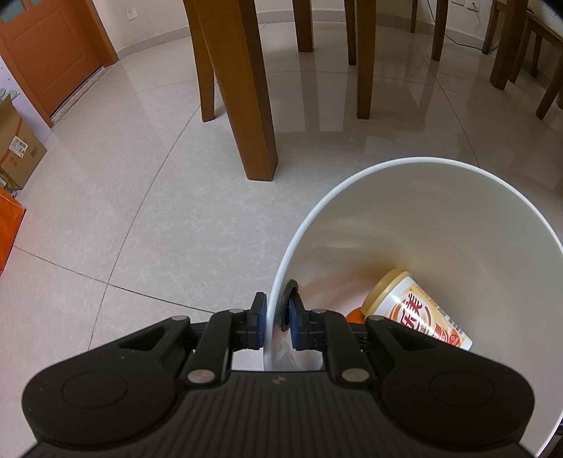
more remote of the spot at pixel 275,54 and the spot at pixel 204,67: the spot at pixel 275,54
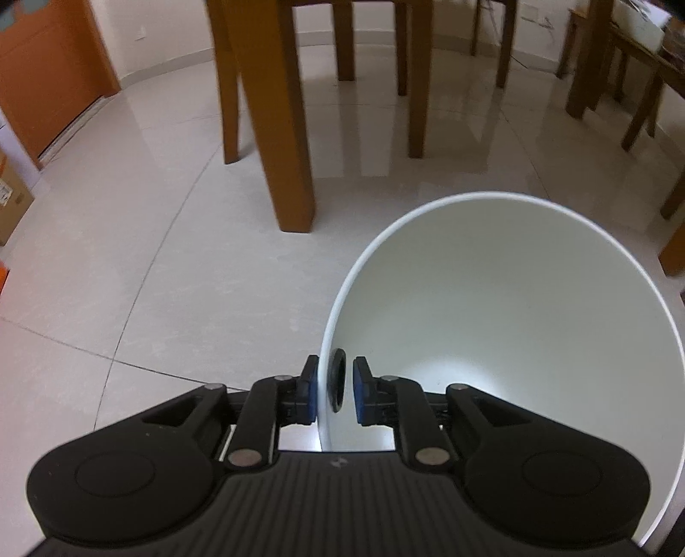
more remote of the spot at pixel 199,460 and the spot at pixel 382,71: the spot at pixel 382,71
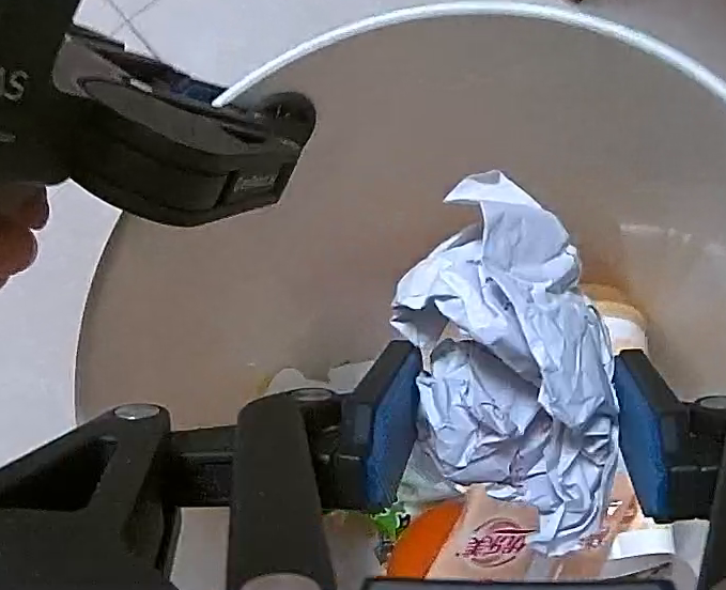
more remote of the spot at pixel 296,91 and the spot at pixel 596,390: the spot at pixel 296,91
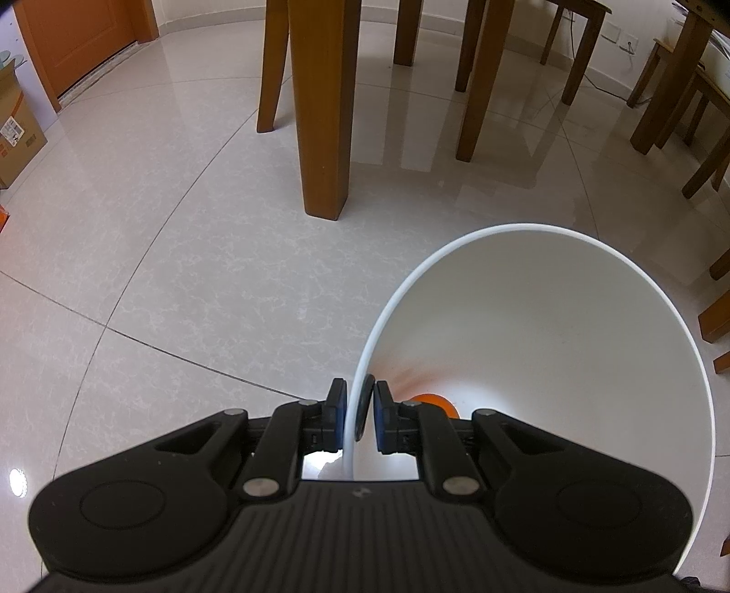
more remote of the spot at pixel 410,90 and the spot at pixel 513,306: the spot at pixel 410,90
